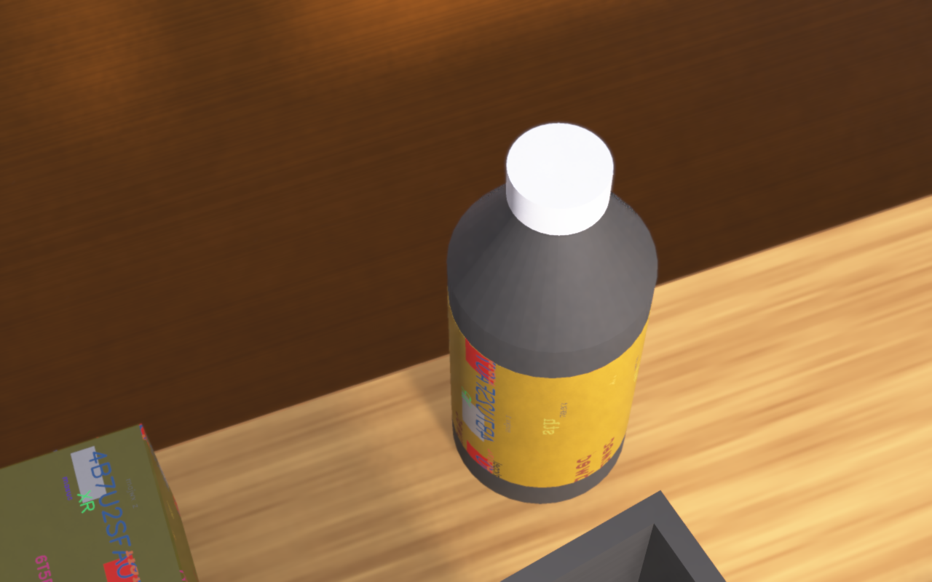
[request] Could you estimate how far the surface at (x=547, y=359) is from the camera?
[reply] approx. 17.2 inches
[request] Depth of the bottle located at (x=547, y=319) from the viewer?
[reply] approx. 16.8 inches
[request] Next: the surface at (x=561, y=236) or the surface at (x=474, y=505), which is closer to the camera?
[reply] the surface at (x=561, y=236)
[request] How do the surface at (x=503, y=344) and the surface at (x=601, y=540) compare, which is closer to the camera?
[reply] the surface at (x=601, y=540)
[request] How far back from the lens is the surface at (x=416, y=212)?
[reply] approx. 40.5 inches
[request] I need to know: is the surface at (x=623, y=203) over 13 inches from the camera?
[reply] yes
